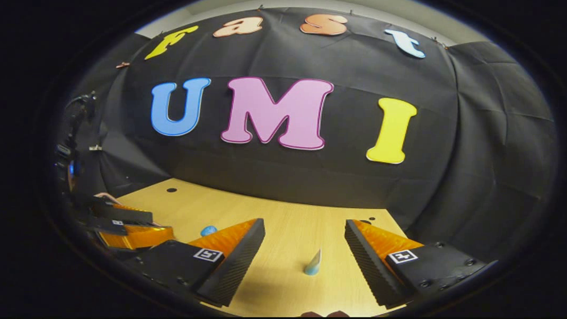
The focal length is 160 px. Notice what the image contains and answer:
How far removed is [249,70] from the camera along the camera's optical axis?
0.497 meters

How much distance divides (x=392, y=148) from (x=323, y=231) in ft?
1.437

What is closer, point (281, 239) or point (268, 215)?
point (281, 239)

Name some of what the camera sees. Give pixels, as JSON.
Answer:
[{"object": "pale ceiling strip", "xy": [309, 0]}]

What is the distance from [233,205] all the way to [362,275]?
54.3cm

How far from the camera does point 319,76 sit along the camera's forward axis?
477 millimetres

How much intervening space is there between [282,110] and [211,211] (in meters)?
0.494

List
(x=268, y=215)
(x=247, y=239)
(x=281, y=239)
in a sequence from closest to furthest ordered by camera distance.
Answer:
(x=247, y=239)
(x=281, y=239)
(x=268, y=215)

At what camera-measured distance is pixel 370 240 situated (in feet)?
0.293

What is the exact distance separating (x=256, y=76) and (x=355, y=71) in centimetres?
36.2

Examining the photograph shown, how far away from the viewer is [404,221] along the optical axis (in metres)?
0.602

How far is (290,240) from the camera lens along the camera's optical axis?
0.422 metres

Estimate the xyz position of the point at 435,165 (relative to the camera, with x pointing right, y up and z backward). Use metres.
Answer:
(0.710, -0.018, -0.486)

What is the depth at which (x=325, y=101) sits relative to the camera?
1.649 ft

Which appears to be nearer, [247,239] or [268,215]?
[247,239]

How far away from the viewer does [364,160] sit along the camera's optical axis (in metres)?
0.545

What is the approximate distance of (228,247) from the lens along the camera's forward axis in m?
0.088

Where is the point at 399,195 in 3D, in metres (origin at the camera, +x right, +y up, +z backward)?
(0.518, -0.179, -0.565)
